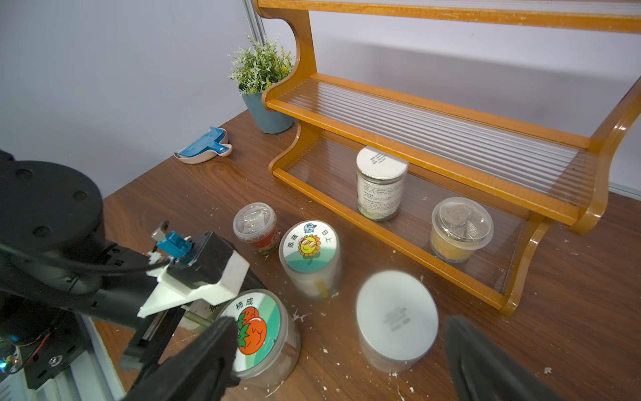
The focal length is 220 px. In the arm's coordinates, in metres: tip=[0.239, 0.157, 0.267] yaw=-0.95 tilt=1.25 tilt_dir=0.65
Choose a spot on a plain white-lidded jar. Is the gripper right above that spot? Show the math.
Plain white-lidded jar: pixel (397, 315)
Where the gripper would land: below the image
Gap right in the image ~ 0.056 m
Gap up in the image ~ 0.058 m
Image right, in the arm's axes = (cos(yaw), sin(yaw)) = (cos(-0.95), sin(-0.95)) = (0.582, -0.813)
Image up, in the arm's axes = (-sin(yaw), cos(yaw)) = (0.813, 0.582)
Move = gap right * image right + gap up * image up = 0.056 * (0.582, -0.813) + 0.058 * (0.813, 0.582) = (0.080, -0.012) m
New position = tip + move = (0.239, 0.157) + (0.080, -0.012) = (0.319, 0.145) m
Distance to move = sqrt(0.080**2 + (-0.012)**2) = 0.081 m
Lined up (within 0.02 m)? 0.081 >= 0.02, so no
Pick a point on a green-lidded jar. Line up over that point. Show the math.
Green-lidded jar: pixel (268, 351)
Where the gripper would land: below the image
Gap right in the image ~ -0.081 m
Gap up in the image ~ 0.031 m
Image right, in the arm's axes = (cos(yaw), sin(yaw)) = (cos(-0.95), sin(-0.95)) = (0.582, -0.813)
Image up, in the arm's axes = (-sin(yaw), cos(yaw)) = (0.813, 0.582)
Move = gap right * image right + gap up * image up = -0.081 * (0.582, -0.813) + 0.031 * (0.813, 0.582) = (-0.022, 0.084) m
New position = tip + move = (0.239, 0.157) + (-0.022, 0.084) = (0.217, 0.241) m
Distance to move = sqrt((-0.022)**2 + 0.084**2) = 0.087 m
Lined up before the move (within 0.02 m)? 0.087 >= 0.02, so no
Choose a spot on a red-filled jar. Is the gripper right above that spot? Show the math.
Red-filled jar: pixel (257, 231)
Where the gripper would land: below the image
Gap right in the image ~ -0.138 m
Gap up in the image ~ 0.196 m
Image right, in the arm's axes = (cos(yaw), sin(yaw)) = (cos(-0.95), sin(-0.95)) = (0.582, -0.813)
Image up, in the arm's axes = (-sin(yaw), cos(yaw)) = (0.813, 0.582)
Move = gap right * image right + gap up * image up = -0.138 * (0.582, -0.813) + 0.196 * (0.813, 0.582) = (0.079, 0.226) m
New position = tip + move = (0.239, 0.157) + (0.079, 0.226) = (0.318, 0.383) m
Distance to move = sqrt(0.079**2 + 0.226**2) = 0.239 m
Lined up (within 0.02 m)? 0.239 >= 0.02, so no
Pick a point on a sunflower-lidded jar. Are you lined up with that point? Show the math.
Sunflower-lidded jar: pixel (310, 245)
Where the gripper would land: below the image
Gap right in the image ~ -0.044 m
Gap up in the image ~ 0.152 m
Image right, in the arm's axes = (cos(yaw), sin(yaw)) = (cos(-0.95), sin(-0.95)) = (0.582, -0.813)
Image up, in the arm's axes = (-sin(yaw), cos(yaw)) = (0.813, 0.582)
Move = gap right * image right + gap up * image up = -0.044 * (0.582, -0.813) + 0.152 * (0.813, 0.582) = (0.098, 0.124) m
New position = tip + move = (0.239, 0.157) + (0.098, 0.124) = (0.337, 0.281) m
Distance to move = sqrt(0.098**2 + 0.124**2) = 0.158 m
Lined up (within 0.02 m)? 0.158 >= 0.02, so no
